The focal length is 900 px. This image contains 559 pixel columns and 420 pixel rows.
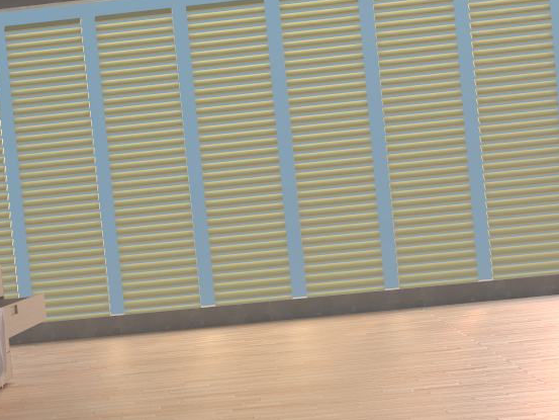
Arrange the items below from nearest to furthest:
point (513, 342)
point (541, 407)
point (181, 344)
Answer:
1. point (541, 407)
2. point (513, 342)
3. point (181, 344)

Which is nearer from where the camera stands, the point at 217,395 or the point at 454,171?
the point at 217,395

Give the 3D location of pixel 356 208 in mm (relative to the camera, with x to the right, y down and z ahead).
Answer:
(526, -5, 6228)

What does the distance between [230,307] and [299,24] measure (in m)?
2.00

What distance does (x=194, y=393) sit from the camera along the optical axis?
12.6 ft

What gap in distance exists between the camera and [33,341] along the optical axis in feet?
20.2

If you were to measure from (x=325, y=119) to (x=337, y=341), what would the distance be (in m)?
1.84

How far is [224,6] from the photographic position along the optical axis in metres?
6.21

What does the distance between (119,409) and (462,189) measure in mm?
3369

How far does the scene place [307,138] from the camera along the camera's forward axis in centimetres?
622

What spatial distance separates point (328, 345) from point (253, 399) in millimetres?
1301

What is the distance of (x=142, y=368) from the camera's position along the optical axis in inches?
181

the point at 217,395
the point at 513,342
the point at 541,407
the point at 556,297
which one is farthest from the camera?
the point at 556,297

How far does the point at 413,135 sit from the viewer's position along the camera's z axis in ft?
20.5

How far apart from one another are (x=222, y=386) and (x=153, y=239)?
95.0 inches

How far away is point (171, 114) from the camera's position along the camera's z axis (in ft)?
20.4

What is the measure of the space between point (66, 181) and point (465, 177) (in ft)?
9.05

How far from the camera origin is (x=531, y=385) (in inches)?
135

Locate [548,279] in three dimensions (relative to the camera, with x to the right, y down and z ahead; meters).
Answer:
(1.82, 0.48, 6.21)

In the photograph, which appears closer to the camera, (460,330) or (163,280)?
(460,330)

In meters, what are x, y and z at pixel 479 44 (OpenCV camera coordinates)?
(1.35, -1.12, 6.25)

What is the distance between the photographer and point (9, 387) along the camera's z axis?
14.4 feet

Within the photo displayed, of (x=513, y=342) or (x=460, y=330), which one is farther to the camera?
(x=460, y=330)
